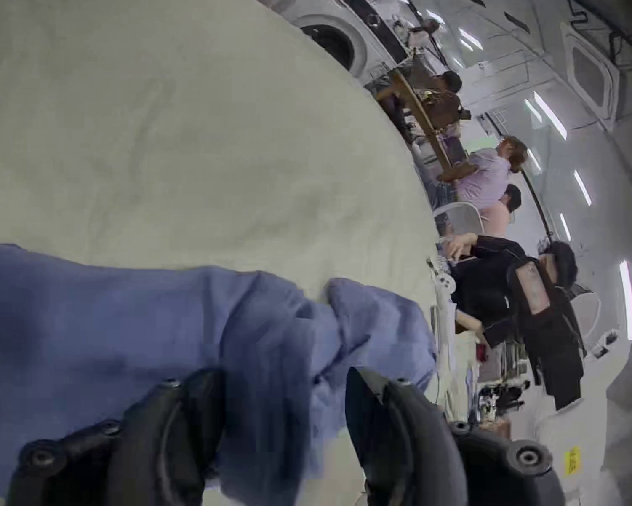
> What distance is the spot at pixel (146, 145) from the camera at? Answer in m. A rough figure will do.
0.12 meters
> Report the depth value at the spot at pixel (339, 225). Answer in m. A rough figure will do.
0.29 meters
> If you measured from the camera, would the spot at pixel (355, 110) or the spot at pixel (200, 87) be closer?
The spot at pixel (200, 87)
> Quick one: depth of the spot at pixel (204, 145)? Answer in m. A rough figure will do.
0.16 meters
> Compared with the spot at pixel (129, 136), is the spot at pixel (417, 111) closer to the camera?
No
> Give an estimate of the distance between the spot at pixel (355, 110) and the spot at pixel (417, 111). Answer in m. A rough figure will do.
0.96 meters
